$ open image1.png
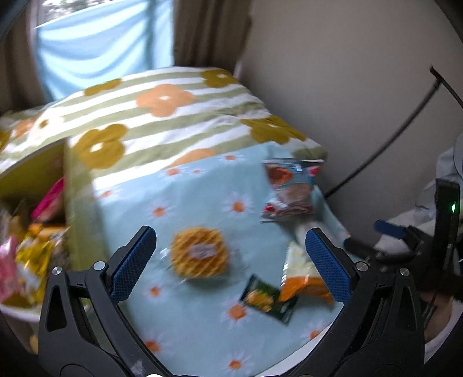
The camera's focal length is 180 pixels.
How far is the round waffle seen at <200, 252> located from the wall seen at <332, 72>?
34.5 inches.

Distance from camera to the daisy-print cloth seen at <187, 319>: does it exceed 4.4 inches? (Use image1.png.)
Yep.

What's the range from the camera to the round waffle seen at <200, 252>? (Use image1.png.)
10.3 inches.

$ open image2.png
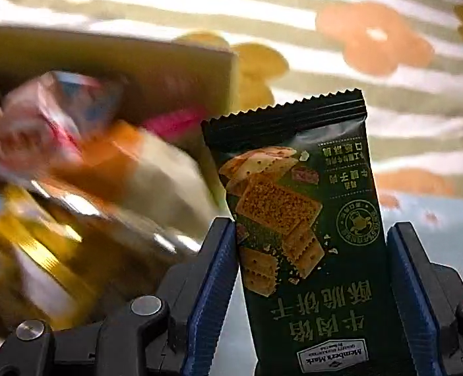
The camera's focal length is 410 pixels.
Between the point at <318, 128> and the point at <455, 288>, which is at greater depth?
The point at <318, 128>.

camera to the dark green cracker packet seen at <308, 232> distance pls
4.4 inches.

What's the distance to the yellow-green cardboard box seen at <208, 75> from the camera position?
13.4 inches.

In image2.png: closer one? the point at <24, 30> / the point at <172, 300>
The point at <172, 300>.

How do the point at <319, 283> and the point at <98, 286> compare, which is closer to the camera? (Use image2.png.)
The point at <319, 283>.

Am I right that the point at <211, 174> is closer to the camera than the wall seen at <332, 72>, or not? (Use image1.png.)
Yep.

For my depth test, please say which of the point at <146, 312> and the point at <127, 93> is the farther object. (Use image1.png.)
The point at <127, 93>.

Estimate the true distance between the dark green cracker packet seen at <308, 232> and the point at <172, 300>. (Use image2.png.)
1.7 inches.

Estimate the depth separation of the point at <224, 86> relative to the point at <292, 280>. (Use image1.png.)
29.3 inches.

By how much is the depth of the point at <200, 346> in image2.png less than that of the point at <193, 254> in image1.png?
6.9 inches.

